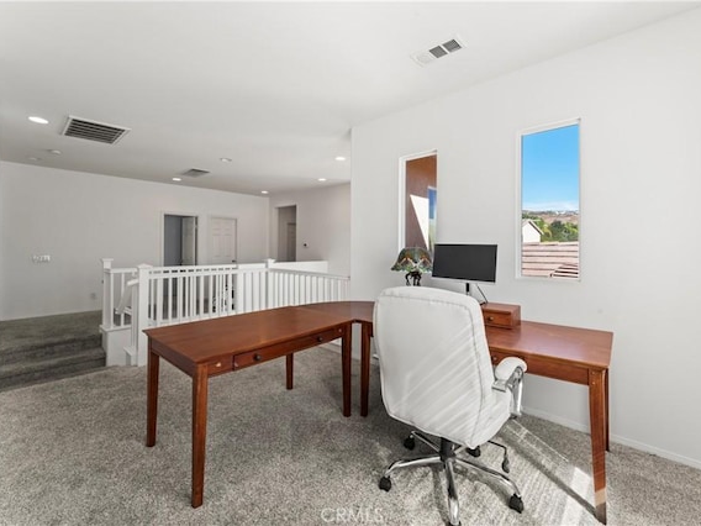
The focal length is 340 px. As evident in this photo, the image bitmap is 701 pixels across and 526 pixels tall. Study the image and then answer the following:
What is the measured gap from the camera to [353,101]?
3.16 meters

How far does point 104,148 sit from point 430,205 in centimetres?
437

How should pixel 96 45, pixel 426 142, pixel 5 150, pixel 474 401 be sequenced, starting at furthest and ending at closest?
pixel 5 150 > pixel 426 142 > pixel 96 45 > pixel 474 401

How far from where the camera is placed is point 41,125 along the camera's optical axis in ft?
12.2

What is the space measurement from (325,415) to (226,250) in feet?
20.5

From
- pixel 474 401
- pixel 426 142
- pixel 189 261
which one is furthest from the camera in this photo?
pixel 189 261

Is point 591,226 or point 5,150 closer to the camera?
point 591,226

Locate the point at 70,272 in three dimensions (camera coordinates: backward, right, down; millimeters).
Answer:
(-5852, -4773, 156)

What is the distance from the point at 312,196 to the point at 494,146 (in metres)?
5.33

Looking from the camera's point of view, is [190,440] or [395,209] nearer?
[190,440]

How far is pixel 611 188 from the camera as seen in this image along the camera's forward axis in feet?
7.25

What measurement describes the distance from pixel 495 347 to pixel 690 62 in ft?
6.51

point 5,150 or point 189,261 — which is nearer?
point 5,150

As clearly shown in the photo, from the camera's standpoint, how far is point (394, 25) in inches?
81.5

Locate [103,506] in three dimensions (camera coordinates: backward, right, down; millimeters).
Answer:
(-1602, -1156, 1139)

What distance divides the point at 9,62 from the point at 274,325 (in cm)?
271

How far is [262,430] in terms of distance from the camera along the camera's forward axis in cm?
231

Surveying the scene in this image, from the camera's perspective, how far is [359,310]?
2758 millimetres

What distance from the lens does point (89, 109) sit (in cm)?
329

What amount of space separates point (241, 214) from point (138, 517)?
23.6 ft

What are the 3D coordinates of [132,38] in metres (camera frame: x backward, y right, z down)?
(-2.20, -1.40, -1.44)

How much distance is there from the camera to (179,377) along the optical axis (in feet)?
10.5

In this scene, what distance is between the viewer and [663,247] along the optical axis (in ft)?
6.71
